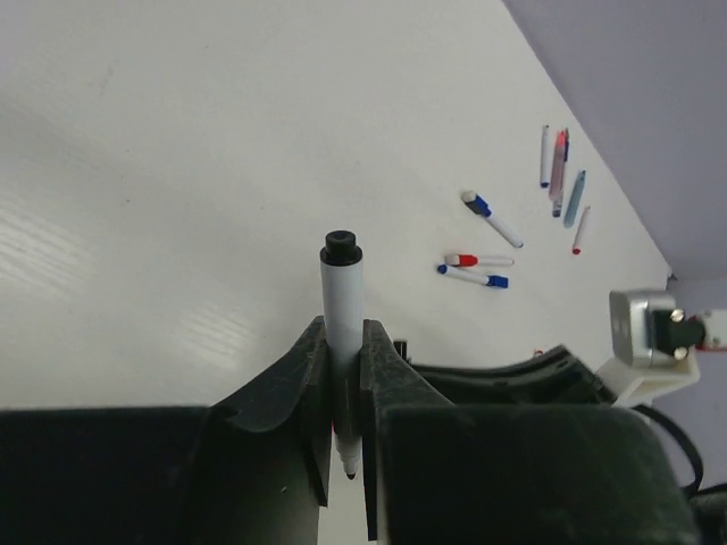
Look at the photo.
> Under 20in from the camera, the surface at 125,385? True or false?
true
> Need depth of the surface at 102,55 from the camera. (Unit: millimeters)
258mm
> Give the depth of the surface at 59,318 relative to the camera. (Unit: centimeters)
23.7cm
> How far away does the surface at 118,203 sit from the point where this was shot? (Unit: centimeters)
25.8cm
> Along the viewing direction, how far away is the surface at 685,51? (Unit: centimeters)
51.8cm
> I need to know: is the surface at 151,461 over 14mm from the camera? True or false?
true
